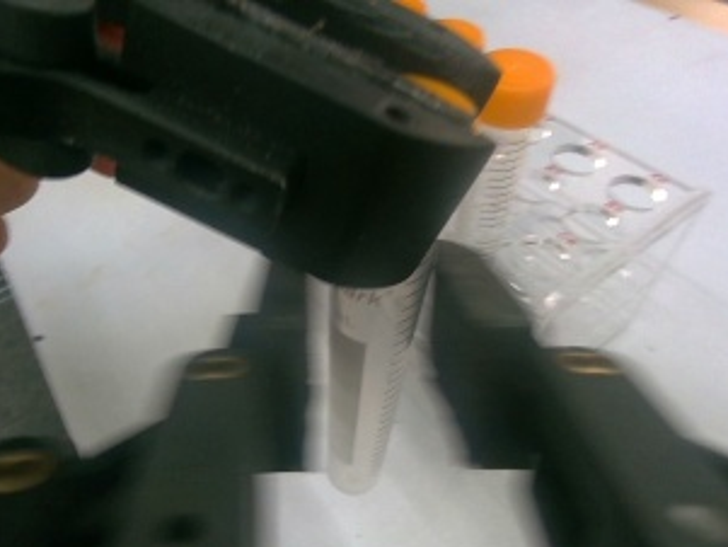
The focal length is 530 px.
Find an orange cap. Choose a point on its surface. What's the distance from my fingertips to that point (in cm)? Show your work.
Where the fingertips would meet: at (374, 320), depth ~ 11.2 cm
Orange cap: at (516, 105), depth ~ 12.9 cm
Ahead = object depth - fingertip depth = 12.9 - 11.2 = 1.7 cm
Right of the fingertips ~ 3.6 cm
Down from the fingertips ~ -5.2 cm
Straight-line distance = sqrt(ahead**2 + right**2 + down**2) = sqrt(1.7**2 + 3.6**2 + (-5.2)**2) = 6.5 cm
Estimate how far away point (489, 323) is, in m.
0.07
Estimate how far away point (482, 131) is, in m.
0.14
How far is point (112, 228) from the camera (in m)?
0.28
